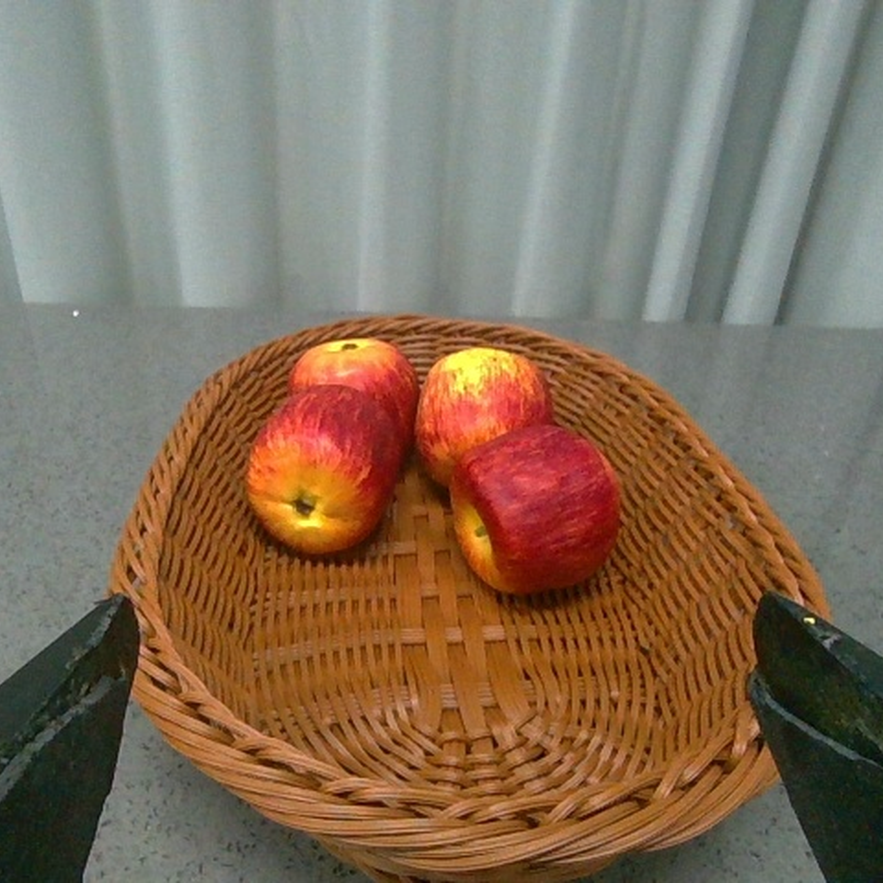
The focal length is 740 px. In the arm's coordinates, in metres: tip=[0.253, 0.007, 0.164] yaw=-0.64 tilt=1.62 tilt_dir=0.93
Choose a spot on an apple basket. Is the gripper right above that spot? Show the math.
Apple basket: at (387, 810)
Going straight down, the gripper lands: below the picture
Gap right in the picture: about -0.002 m
Gap up in the picture: about 0.031 m
Picture right, in the arm's axes = (cos(yaw), sin(yaw)) = (cos(-0.64), sin(-0.64)) = (0.802, -0.597)
Picture up, in the arm's axes = (-sin(yaw), cos(yaw)) = (0.597, 0.802)
Move = gap right * picture right + gap up * picture up = -0.002 * (0.802, -0.597) + 0.031 * (0.597, 0.802) = (0.017, 0.026) m
Goal = tip + move = (0.253, 0.007) + (0.017, 0.026) = (0.270, 0.033) m
Distance to move = sqrt(0.017^2 + 0.026^2) = 0.031 m
Lined up (within 0.02 m)? 0.031 >= 0.02, so no
